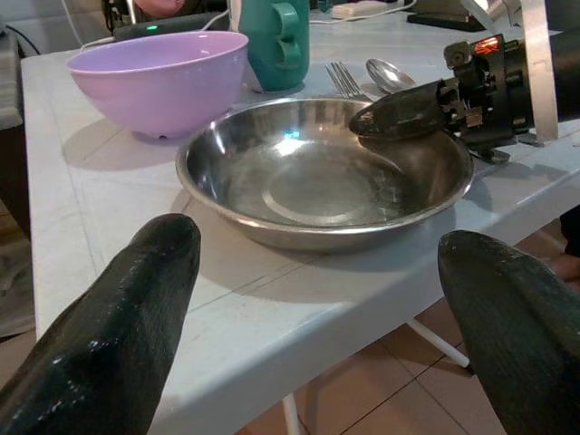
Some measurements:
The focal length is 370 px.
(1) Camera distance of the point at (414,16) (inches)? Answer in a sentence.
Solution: From the viewpoint of this photo, the point at (414,16) is 25.9 in away.
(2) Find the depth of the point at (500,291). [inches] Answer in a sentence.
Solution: Measured from the camera, the point at (500,291) is 2.9 in away.
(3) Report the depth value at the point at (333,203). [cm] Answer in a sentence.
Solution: The depth of the point at (333,203) is 22.3 cm.
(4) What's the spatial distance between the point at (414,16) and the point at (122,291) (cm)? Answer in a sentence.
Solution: The point at (414,16) and the point at (122,291) are 74.3 cm apart.
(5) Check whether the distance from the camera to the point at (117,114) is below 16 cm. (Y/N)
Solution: N
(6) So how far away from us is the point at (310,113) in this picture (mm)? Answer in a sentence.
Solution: Measured from the camera, the point at (310,113) is 267 mm away.
